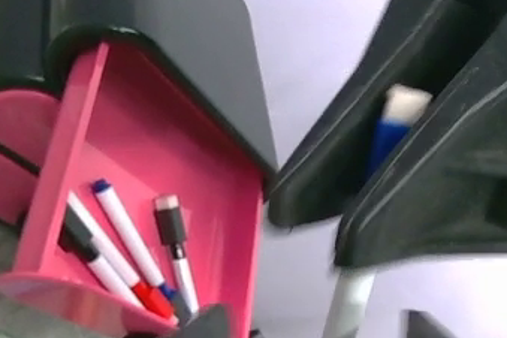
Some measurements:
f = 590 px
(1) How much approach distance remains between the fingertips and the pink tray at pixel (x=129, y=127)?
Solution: About 0.202 m.
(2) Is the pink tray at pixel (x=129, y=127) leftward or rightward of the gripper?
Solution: Left.
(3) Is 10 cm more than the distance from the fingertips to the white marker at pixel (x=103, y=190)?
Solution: No.
